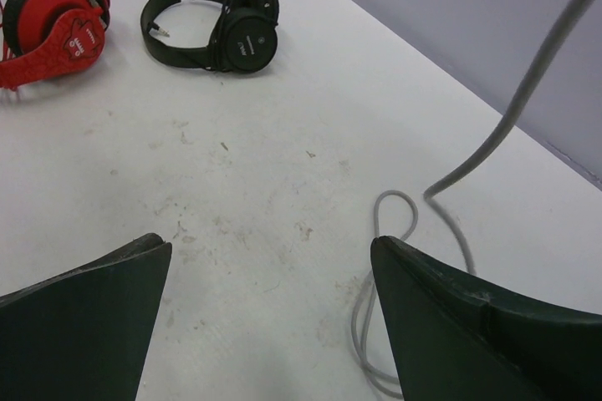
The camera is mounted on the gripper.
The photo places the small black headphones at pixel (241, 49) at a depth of 414 millimetres.
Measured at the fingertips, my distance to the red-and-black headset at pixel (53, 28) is 329 millimetres.
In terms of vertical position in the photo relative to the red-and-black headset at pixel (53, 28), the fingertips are further down.
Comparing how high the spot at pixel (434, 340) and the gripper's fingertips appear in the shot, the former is lower.
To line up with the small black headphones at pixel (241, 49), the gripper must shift left.
